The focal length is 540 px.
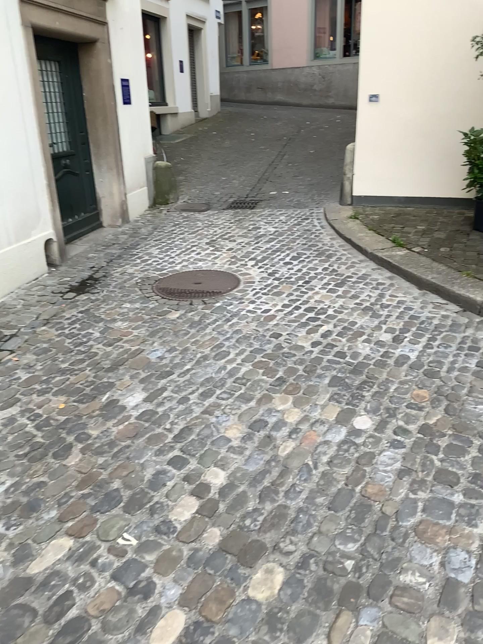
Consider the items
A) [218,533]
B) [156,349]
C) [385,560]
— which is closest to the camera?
[385,560]

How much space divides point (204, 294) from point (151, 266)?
874 mm

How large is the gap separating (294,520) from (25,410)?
1529mm

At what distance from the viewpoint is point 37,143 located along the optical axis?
4.53 metres

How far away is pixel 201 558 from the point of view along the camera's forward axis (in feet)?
5.92

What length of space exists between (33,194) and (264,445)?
3.20m

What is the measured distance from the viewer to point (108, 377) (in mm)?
2990

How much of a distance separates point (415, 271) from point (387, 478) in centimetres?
253

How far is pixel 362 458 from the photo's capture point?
2.26 metres

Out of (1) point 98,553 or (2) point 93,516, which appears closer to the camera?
(1) point 98,553

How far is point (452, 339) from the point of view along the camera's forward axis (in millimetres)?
3268

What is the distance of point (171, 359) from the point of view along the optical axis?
3.15 meters

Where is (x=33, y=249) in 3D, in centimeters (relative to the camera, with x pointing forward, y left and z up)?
(443, 172, 55)

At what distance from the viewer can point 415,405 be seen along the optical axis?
8.57 feet

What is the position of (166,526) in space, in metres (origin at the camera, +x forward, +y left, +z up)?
(1.95, 0.27, -0.77)

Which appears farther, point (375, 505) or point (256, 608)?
point (375, 505)

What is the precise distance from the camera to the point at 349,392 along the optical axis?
2.74 meters

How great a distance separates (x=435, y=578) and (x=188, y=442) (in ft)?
3.72

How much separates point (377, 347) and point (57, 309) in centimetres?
233

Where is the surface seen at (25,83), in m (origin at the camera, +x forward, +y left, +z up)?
(4.27, 1.72, 1.85)

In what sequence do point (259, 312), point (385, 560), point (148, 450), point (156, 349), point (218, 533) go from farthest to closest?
point (259, 312) > point (156, 349) > point (148, 450) > point (218, 533) > point (385, 560)

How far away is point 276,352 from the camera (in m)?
3.17

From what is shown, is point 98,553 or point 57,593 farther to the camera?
point 98,553
